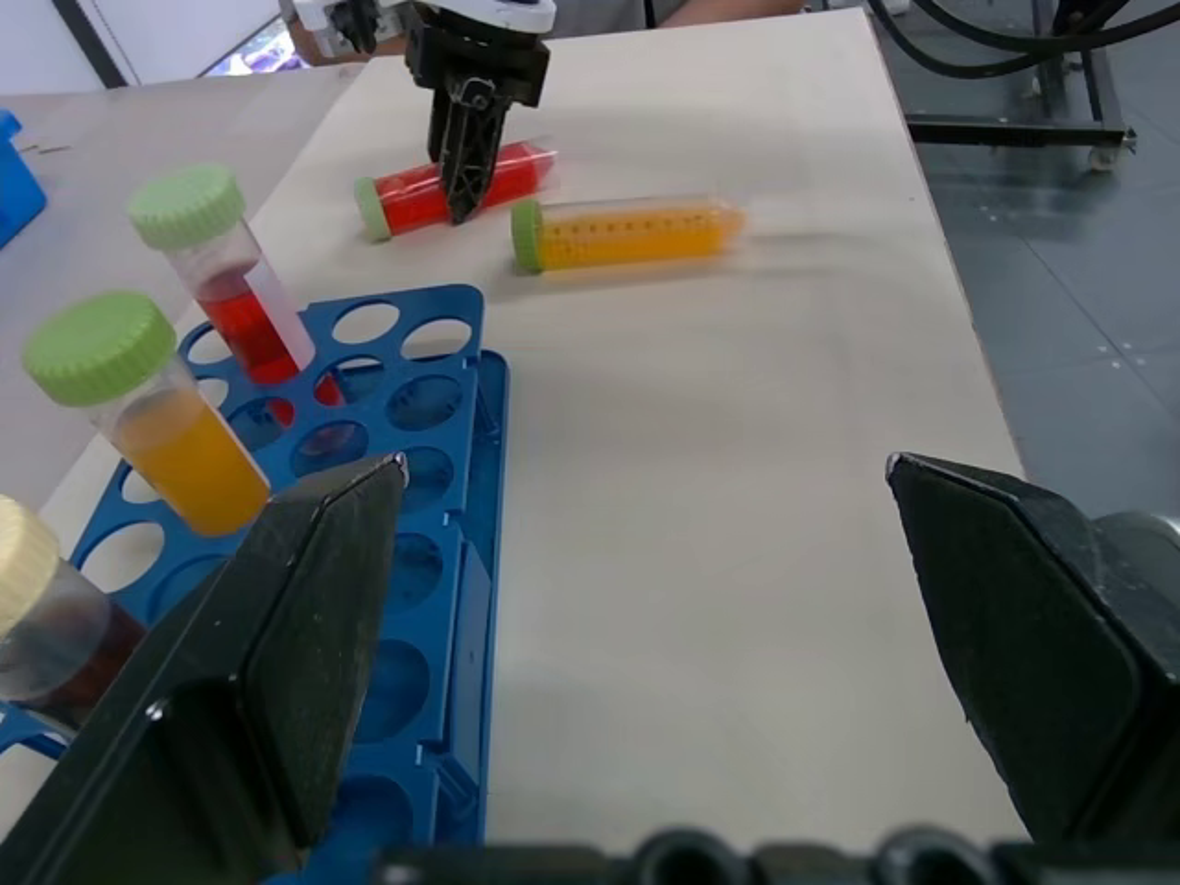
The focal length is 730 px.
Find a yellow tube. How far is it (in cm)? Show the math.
Pixel: (624, 231)
Edges: (513, 237), (738, 230)
Size in the image = sqrt((738 - 513)^2 + (237 - 230)^2) = 225 px
Actual size: about 11.3 cm
Depth = focal length * actual size / size in the image = 730 * 11.3 / 225 = 36.7 cm
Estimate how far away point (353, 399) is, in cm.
27.7
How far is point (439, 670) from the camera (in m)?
0.191
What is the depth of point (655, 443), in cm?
28.6
